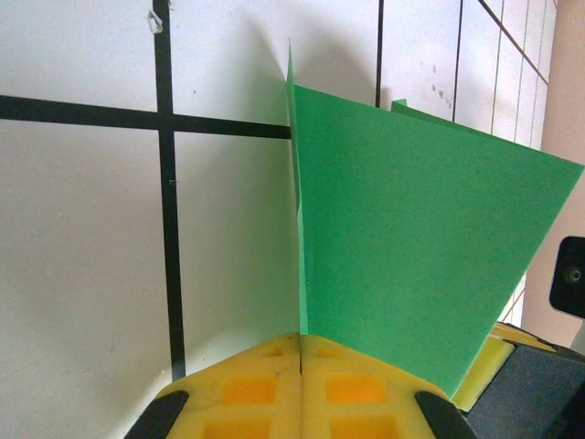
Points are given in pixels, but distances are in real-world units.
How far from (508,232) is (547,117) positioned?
23.19 inches

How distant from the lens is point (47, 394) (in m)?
0.071

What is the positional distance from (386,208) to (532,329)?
0.640 metres

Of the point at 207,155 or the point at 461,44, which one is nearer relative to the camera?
the point at 207,155

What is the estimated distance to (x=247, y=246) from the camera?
0.351 ft

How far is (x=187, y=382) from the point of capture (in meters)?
0.068

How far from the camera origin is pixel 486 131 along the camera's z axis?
294 millimetres

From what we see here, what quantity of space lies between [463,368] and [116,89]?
12.0 cm

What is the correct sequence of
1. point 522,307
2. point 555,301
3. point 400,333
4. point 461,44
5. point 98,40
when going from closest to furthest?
point 98,40
point 400,333
point 555,301
point 461,44
point 522,307

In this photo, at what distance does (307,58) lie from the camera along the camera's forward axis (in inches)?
4.63

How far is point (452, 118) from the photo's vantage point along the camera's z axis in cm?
22.7

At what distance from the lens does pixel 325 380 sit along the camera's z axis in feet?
0.228

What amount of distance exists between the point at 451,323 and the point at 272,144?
0.076 meters

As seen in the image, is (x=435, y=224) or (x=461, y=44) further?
(x=461, y=44)

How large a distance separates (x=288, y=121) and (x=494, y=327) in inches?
5.40

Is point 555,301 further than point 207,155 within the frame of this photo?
Yes

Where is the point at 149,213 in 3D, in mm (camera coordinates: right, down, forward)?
(-33, -2, 83)

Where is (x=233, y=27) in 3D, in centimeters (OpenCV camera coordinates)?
(-1.5, -5.1, 9.5)

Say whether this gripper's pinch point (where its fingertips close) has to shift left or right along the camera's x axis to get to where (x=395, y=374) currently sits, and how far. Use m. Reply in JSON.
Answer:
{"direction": "right", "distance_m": 0.019}

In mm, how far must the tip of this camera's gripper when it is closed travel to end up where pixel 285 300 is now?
31

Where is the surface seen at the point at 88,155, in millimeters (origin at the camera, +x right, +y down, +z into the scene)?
(-41, -13, 72)

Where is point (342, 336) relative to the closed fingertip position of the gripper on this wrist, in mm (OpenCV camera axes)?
(16, 4, 25)

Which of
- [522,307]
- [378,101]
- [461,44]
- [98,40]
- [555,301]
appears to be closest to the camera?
[98,40]

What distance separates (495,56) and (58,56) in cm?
32.3

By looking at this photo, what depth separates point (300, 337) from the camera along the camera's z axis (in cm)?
8.7

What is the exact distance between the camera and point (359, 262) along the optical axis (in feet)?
0.375

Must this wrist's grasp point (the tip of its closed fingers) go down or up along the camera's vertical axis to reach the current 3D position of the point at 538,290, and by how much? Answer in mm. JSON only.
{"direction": "down", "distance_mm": 78}
